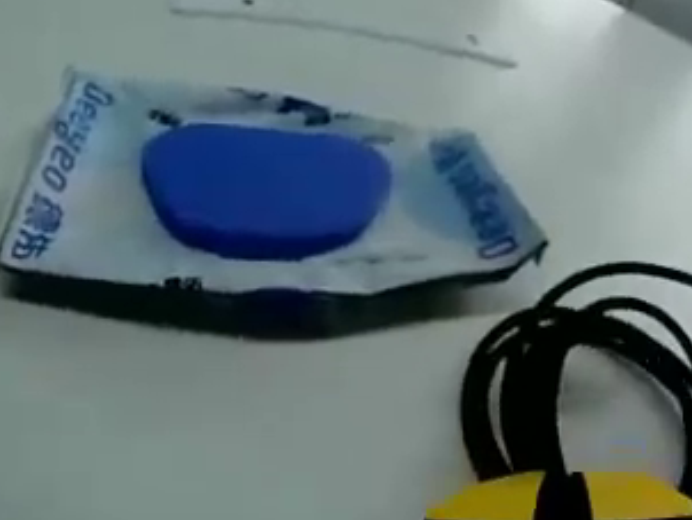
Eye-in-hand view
The estimated depth of point x=315, y=335 from the camera is one hundred sixty-five millimetres.
Between point x=211, y=92 and point x=464, y=33, the more distant from the lens is point x=464, y=33.
The depth of point x=654, y=438 is one hundred fifty-three millimetres.
Seen from the camera, point x=418, y=122 lies at a depth of two hundred seventy-four millimetres.
Straight-line distance, point x=686, y=225 to point x=264, y=140: two hundred seventy-five millimetres.
Seen from the camera, point x=264, y=140 lies at a depth of two hundred twelve millimetres.
